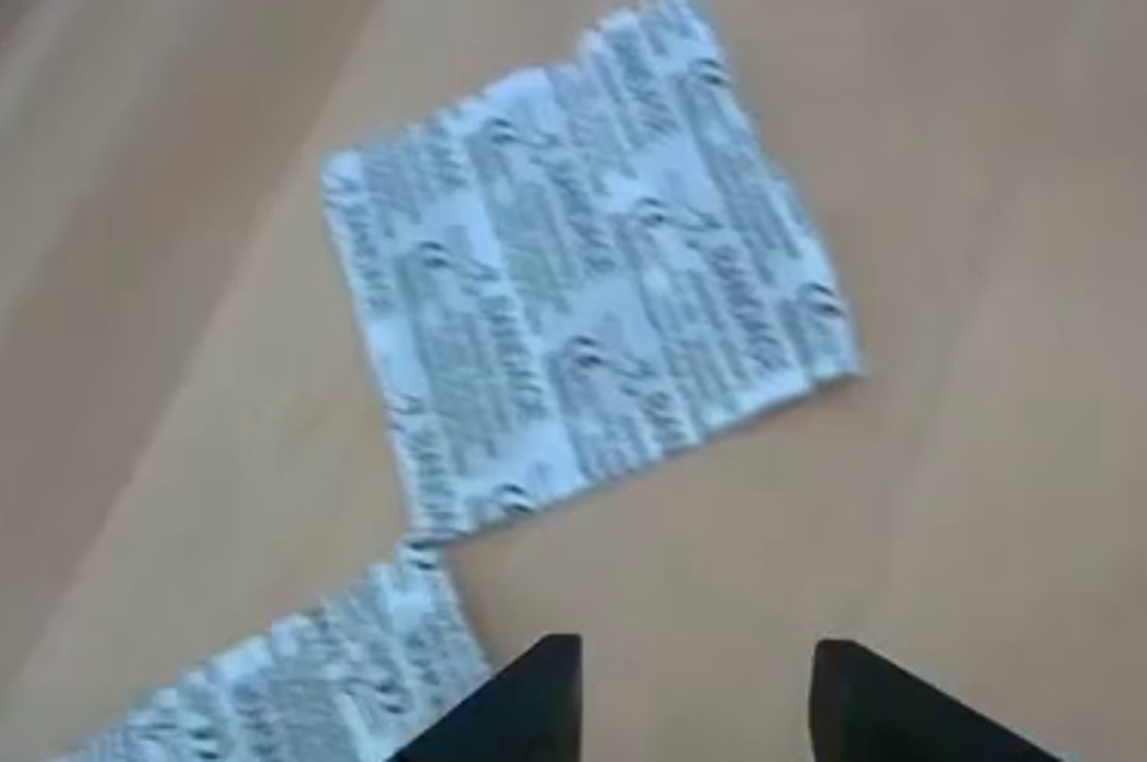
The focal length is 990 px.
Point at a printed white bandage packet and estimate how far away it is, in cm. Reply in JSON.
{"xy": [599, 300], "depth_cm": 18.2}
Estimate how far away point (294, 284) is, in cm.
19.7
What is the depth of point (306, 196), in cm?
20.4
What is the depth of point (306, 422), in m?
0.187
